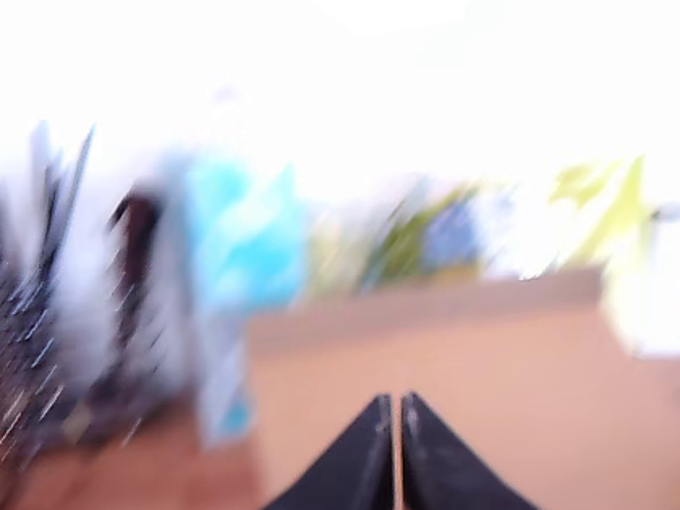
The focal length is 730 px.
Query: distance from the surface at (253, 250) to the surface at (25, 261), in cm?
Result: Roughly 20.5 cm
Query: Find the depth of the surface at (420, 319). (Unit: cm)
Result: Roughly 42.4 cm
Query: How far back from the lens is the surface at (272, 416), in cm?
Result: Roughly 39.4 cm
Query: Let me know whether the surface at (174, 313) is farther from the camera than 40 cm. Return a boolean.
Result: True
